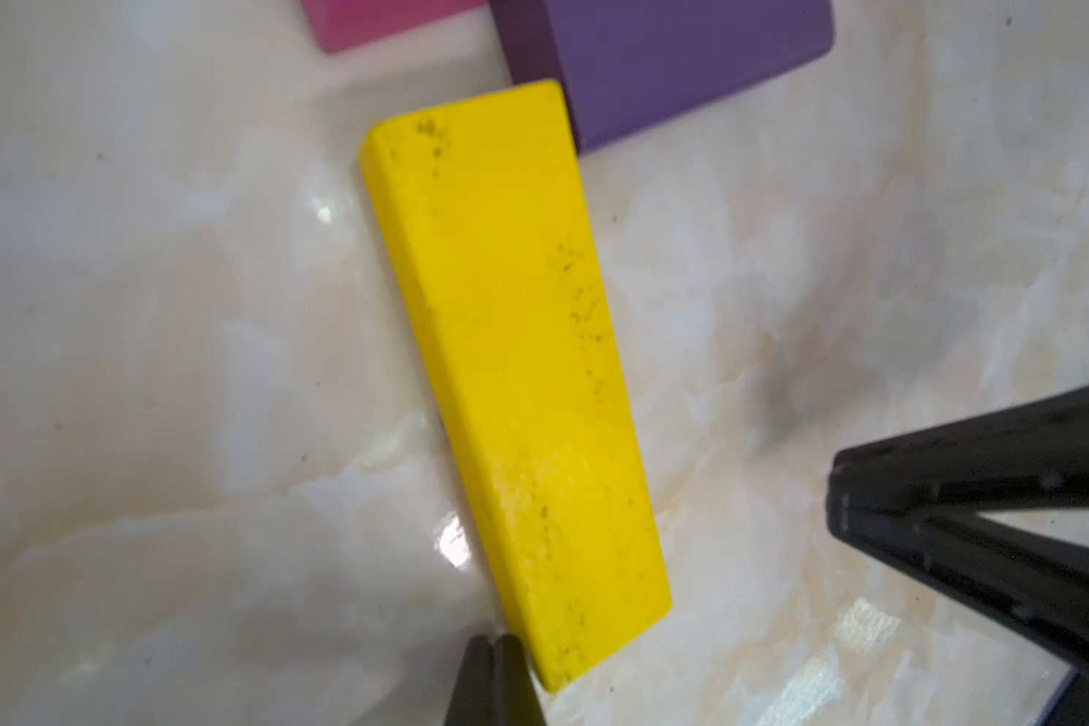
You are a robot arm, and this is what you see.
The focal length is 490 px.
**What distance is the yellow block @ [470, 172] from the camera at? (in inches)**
~2.7 inches

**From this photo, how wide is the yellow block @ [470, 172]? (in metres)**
~0.030 metres

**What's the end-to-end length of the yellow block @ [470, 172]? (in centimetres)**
~8.8 centimetres

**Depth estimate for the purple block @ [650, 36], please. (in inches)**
~3.1 inches

